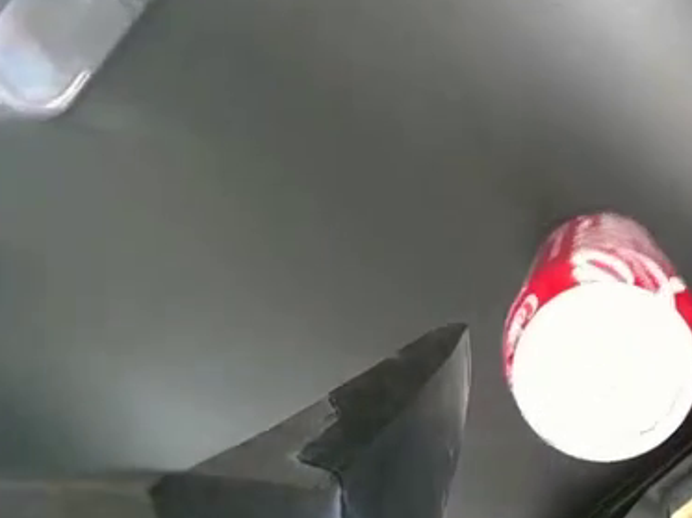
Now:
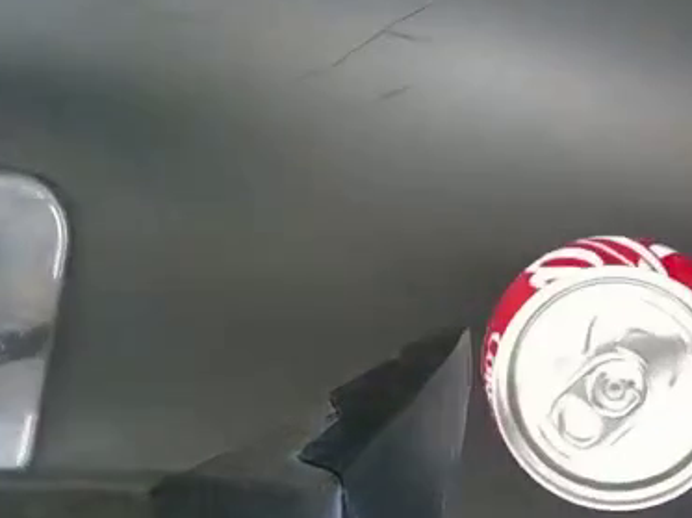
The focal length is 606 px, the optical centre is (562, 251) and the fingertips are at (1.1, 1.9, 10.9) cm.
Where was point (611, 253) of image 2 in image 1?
[642, 275]
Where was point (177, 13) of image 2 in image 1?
out of view
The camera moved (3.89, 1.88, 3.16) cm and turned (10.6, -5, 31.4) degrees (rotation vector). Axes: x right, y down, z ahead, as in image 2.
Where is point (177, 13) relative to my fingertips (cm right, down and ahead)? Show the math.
Same point in image 1: out of view, so can't triangulate
Depth by eye ≈ 26.3 cm
Right of the camera ≈ -17.0 cm
Down from the camera ≈ -10.4 cm
From the fingertips = (right, down, depth) − fingertips = (-17.0, -10.4, 26.3) − (1.1, 1.9, 10.9) = (-18.1, -12.3, 15.4) cm
If I closed now, would that point be between the fingertips? no
